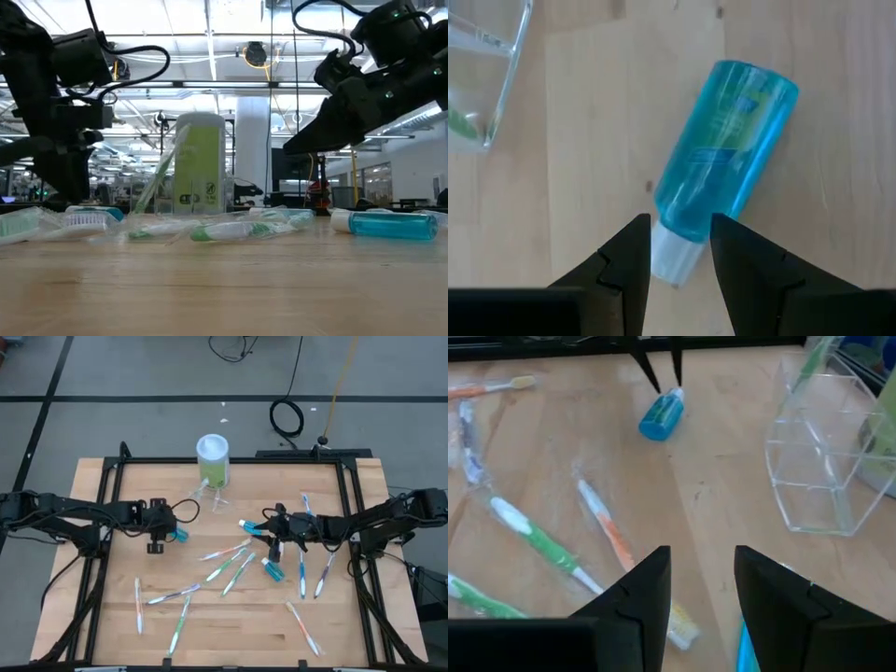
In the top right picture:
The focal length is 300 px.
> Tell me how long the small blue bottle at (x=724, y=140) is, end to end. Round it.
4 inches
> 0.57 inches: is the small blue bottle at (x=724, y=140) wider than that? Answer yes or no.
yes
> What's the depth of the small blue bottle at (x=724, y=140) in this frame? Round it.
4 inches
